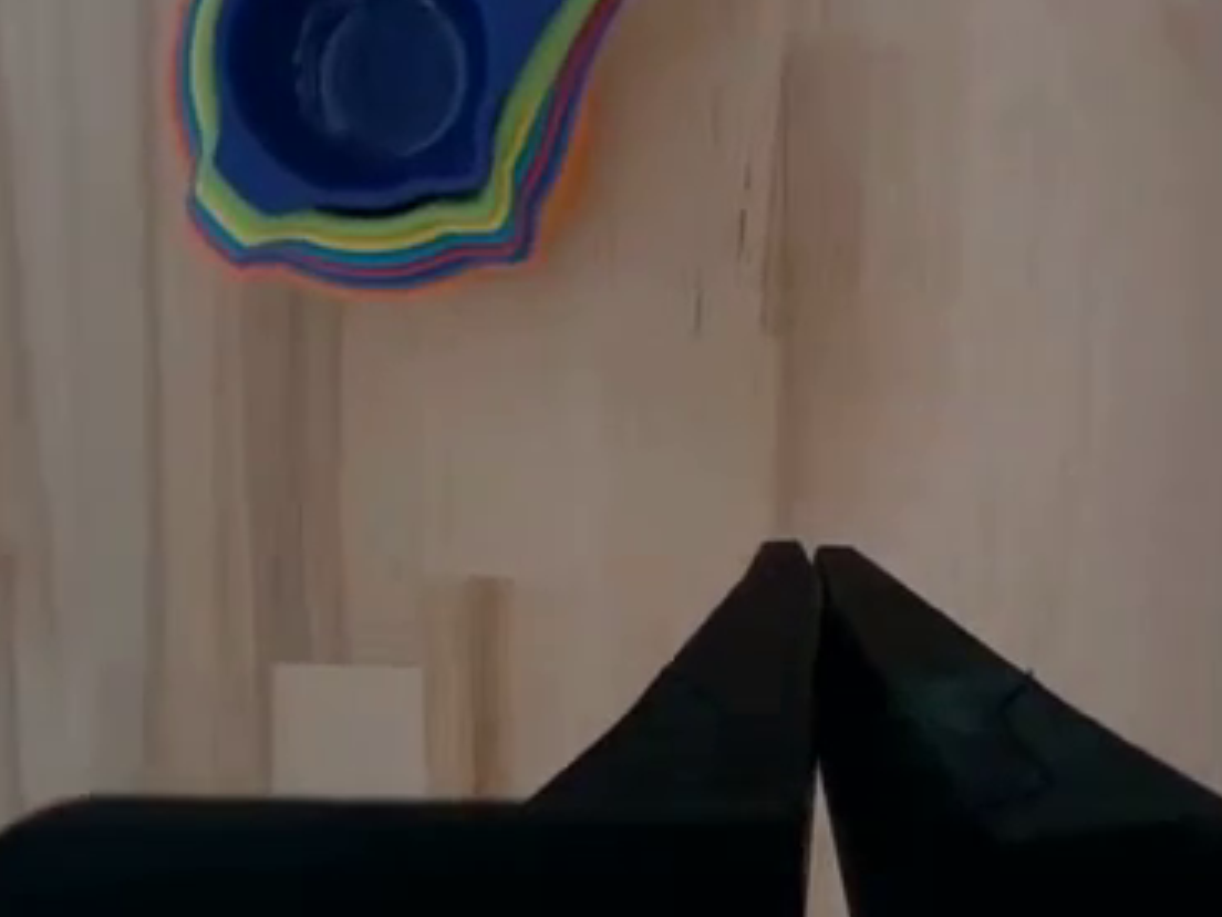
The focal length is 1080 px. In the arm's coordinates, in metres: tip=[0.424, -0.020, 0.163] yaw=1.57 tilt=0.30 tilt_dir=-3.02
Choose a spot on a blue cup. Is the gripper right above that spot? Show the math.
Blue cup: pixel (356, 54)
Going straight down, the gripper lands at: (802, 461)
Error right in the picture ≈ -0.088 m
Error up in the picture ≈ 0.086 m
Picture right, in the arm's axes = (cos(yaw), sin(yaw)) = (cos(1.57), sin(1.57)) = (0.001, 1.000)
Picture up, in the arm's axes = (-sin(yaw), cos(yaw)) = (-1.000, 0.001)
Move = error right × picture right + error up × picture up = -0.088 × (0.001, 1.000) + 0.086 × (-1.000, 0.001) = (-0.086, -0.088) m
Goal = tip + move = (0.424, -0.020) + (-0.086, -0.088) = (0.338, -0.108) m
Length of the move = √((-0.086)² + (-0.088)²) = 0.123 m
Lined up (within 0.02 m)? 0.123 ≥ 0.02, so no
